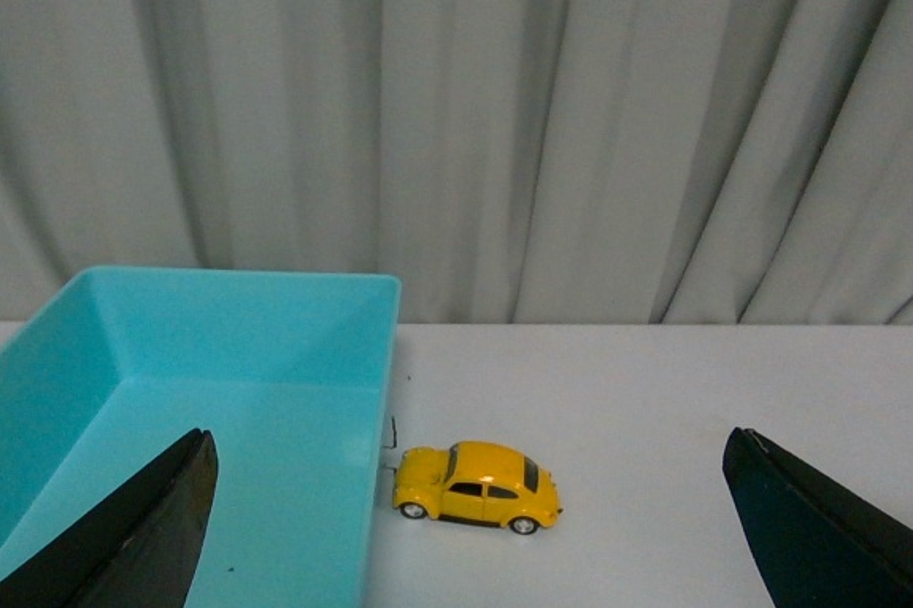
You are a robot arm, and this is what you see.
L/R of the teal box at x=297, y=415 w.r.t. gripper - Left
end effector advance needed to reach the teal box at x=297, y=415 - 0.301 m
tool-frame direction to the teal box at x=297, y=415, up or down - Down
